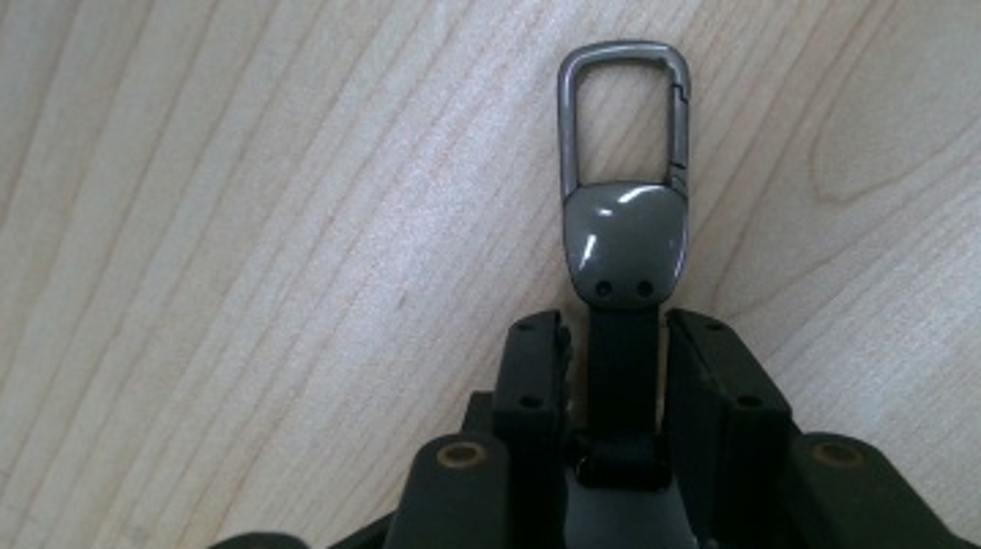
Looking at the picture, what's the actual width of the grey metal carabiner keychain, in centimeters? Just the number.

2.1

From this vantage point, how far off is the grey metal carabiner keychain, in centimeters? Just the number.

8.4

